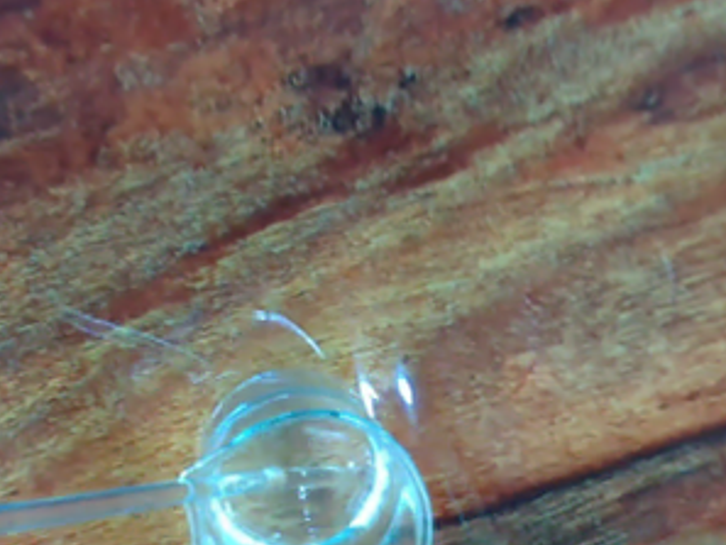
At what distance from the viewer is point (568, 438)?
518 mm

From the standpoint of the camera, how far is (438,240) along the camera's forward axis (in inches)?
19.67

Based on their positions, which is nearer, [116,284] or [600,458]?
[116,284]

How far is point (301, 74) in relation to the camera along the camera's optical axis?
483mm

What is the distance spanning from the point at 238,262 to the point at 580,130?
16.6 centimetres

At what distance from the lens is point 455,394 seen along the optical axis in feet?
1.665

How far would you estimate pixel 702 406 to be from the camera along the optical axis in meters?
0.527

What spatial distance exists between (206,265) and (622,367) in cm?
19.9

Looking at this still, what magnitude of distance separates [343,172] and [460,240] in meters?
0.062

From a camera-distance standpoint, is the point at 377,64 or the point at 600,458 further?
the point at 600,458

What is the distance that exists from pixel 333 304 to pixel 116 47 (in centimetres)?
14.5

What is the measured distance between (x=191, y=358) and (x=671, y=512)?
0.240 metres

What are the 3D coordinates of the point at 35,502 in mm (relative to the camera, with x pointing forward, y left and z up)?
(482, 145, -101)

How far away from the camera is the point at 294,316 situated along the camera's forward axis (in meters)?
0.492

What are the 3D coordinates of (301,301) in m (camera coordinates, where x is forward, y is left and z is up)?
(0.492, 0.027, -0.013)

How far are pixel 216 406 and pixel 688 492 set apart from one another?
22.9 cm

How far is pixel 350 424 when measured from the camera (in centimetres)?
49.2

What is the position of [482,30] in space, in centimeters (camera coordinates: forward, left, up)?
(49.4, -5.3, 10.7)

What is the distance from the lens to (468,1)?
49.2 cm

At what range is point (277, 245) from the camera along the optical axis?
48.8 cm
